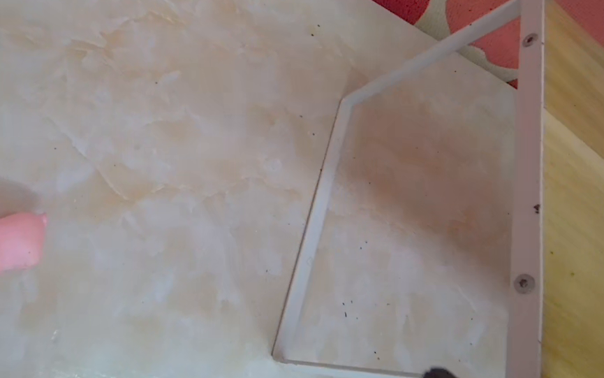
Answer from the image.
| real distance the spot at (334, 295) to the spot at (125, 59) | 21.5 centimeters |
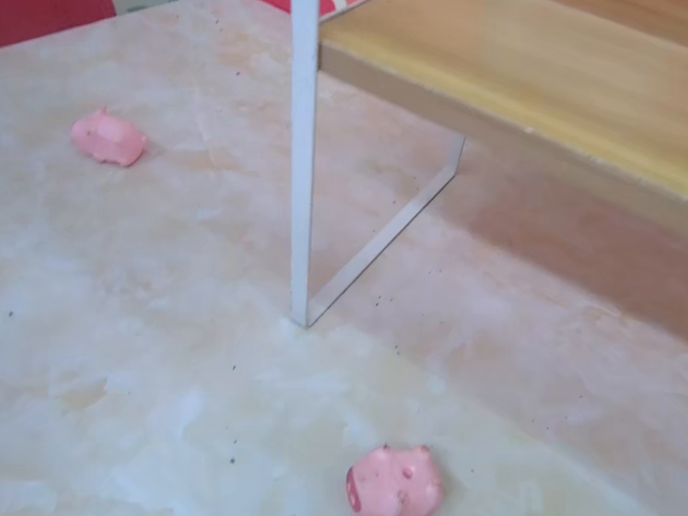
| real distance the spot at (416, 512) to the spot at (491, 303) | 15.5 centimeters |
